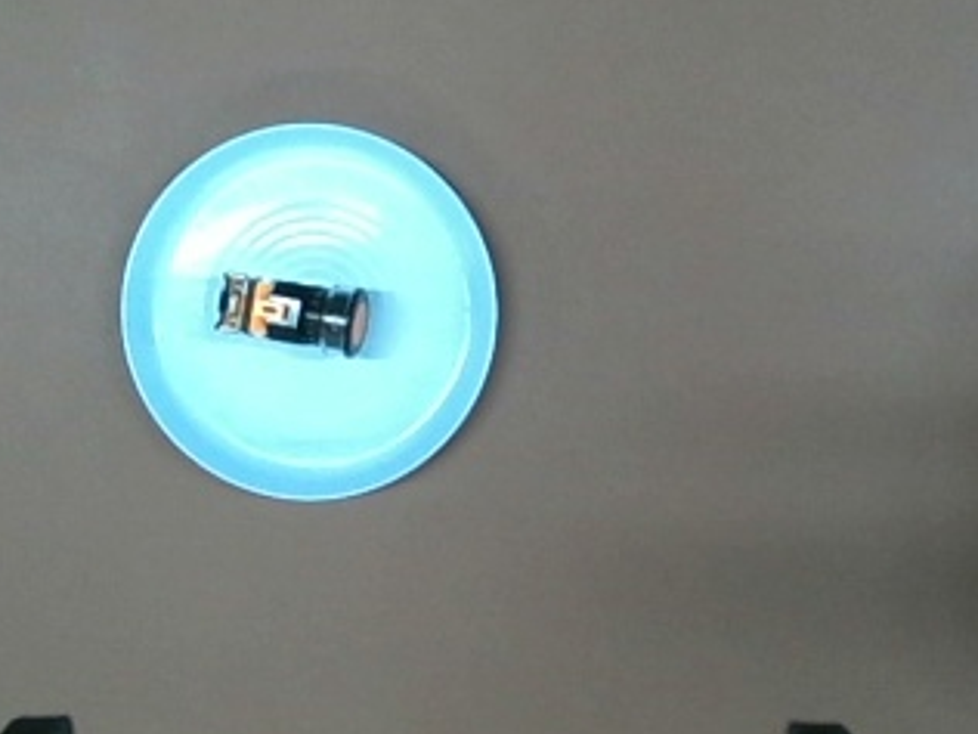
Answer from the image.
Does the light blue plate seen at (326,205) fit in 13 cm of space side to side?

no

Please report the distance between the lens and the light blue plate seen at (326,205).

60 cm

